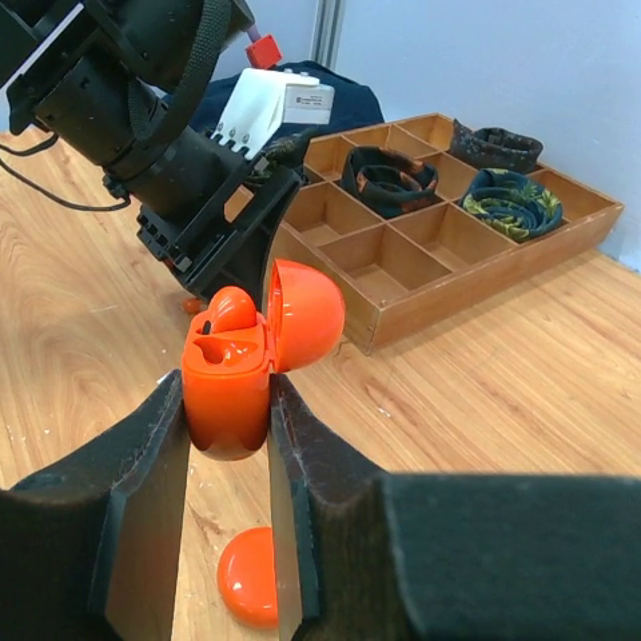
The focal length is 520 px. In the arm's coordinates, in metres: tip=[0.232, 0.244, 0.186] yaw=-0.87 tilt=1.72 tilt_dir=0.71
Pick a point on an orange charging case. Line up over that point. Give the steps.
Orange charging case: at (237, 346)
Spot straight below the gripper: (230, 385)
Offset right in the picture ≈ 0.001 m
Offset up in the picture ≈ -0.008 m (measured parallel to the ground, though from here the point appears above the landing spot)
Picture right, in the arm's axes = (cos(yaw), sin(yaw)) = (cos(-0.87), sin(-0.87)) = (0.645, -0.764)
Picture up, in the arm's axes = (-sin(yaw), cos(yaw)) = (0.764, 0.645)
Move = offset right * picture right + offset up * picture up = 0.001 * (0.645, -0.764) + (-0.008) * (0.764, 0.645) = (-0.005, -0.006) m
Target = tip + move = (0.232, 0.244) + (-0.005, -0.006) = (0.227, 0.238) m
Length of the move = sqrt((-0.005)^2 + (-0.006)^2) = 0.008 m
Lined up before the move (within 0.02 m)? 0.008 < 0.02, so yes
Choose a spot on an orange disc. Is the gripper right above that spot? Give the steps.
Orange disc: at (246, 568)
Spot straight below the gripper: (230, 385)
Offset right in the picture ≈ 0.017 m
Offset up in the picture ≈ 0.014 m (measured parallel to the ground, though from here the point appears below the landing spot)
Picture right, in the arm's axes = (cos(yaw), sin(yaw)) = (cos(-0.87), sin(-0.87)) = (0.645, -0.764)
Picture up, in the arm's axes = (-sin(yaw), cos(yaw)) = (0.764, 0.645)
Move = offset right * picture right + offset up * picture up = 0.017 * (0.645, -0.764) + 0.014 * (0.764, 0.645) = (0.022, -0.004) m
Target = tip + move = (0.232, 0.244) + (0.022, -0.004) = (0.254, 0.240) m
Length of the move = sqrt(0.022^2 + (-0.004)^2) = 0.022 m
Lined up (within 0.02 m)? 0.022 >= 0.02, so no
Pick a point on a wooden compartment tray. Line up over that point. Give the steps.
Wooden compartment tray: at (409, 270)
Spot straight below the gripper: (230, 385)
Offset right in the picture ≈ 0.162 m
Offset up in the picture ≈ 0.276 m
Picture right, in the arm's axes = (cos(yaw), sin(yaw)) = (cos(-0.87), sin(-0.87)) = (0.645, -0.764)
Picture up, in the arm's axes = (-sin(yaw), cos(yaw)) = (0.764, 0.645)
Move = offset right * picture right + offset up * picture up = 0.162 * (0.645, -0.764) + 0.276 * (0.764, 0.645) = (0.315, 0.054) m
Target = tip + move = (0.232, 0.244) + (0.315, 0.054) = (0.547, 0.298) m
Length of the move = sqrt(0.315^2 + 0.054^2) = 0.320 m
Lined up before the move (within 0.02 m)? 0.320 >= 0.02, so no
